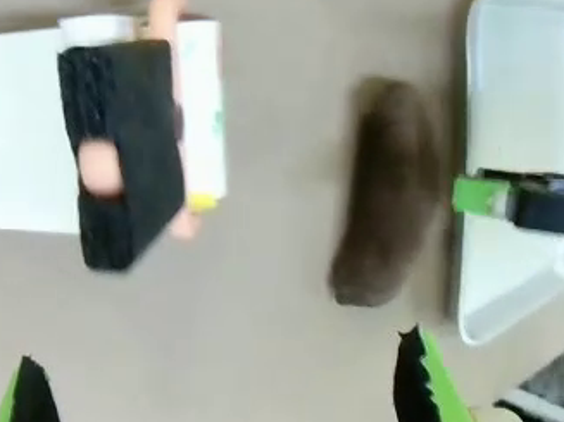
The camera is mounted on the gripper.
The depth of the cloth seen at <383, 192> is 18.9 in.
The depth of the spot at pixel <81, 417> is 15.3 in.
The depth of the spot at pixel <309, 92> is 17.8 in.
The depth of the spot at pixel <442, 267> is 24.0 in.
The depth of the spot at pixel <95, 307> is 14.9 in.
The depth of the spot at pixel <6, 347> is 13.6 in.
